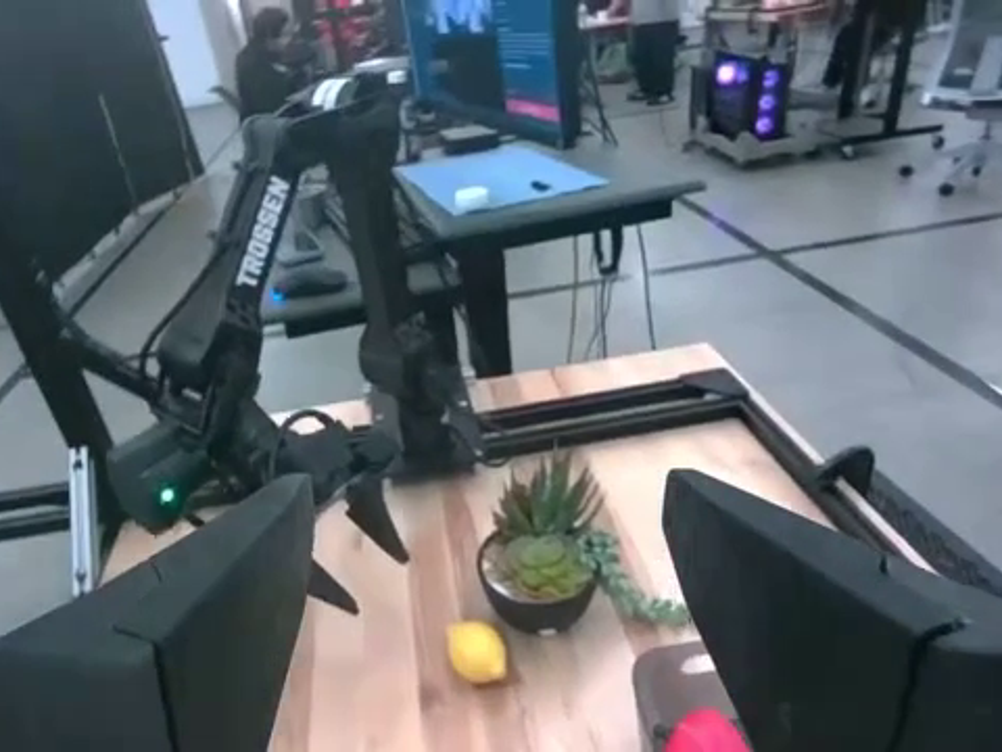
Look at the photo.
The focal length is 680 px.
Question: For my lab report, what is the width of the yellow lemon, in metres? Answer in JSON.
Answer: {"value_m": 0.044}

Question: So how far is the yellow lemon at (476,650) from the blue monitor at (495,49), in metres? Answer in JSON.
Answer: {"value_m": 0.879}

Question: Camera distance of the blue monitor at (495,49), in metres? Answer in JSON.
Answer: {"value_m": 1.032}

